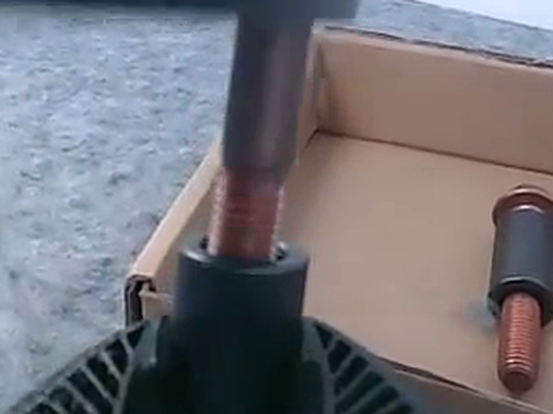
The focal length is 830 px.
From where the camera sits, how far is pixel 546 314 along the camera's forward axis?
0.771ft

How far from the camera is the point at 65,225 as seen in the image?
0.856 feet

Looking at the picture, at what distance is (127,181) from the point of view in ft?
0.937

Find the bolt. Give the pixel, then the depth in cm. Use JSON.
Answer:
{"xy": [264, 119], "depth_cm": 10.7}

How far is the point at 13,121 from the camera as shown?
316 millimetres

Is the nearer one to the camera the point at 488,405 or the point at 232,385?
the point at 232,385

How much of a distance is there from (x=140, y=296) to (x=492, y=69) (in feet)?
0.535

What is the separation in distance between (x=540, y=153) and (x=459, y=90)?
3.7cm

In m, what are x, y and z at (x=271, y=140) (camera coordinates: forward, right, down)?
(0.107, -0.001, -0.009)

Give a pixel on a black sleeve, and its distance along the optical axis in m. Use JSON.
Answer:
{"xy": [240, 362], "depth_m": 0.112}

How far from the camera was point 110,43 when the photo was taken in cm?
38.2

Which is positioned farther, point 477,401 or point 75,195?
point 75,195

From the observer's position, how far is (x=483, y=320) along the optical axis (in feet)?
0.787

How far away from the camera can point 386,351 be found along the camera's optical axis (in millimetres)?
226

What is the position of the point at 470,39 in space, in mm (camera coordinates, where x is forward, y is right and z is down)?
(411, 96, -83)

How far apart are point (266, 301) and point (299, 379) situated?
0.013m

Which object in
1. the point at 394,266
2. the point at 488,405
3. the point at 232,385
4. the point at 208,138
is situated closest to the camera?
the point at 232,385

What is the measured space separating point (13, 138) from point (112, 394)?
0.218m

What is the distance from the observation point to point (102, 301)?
233mm
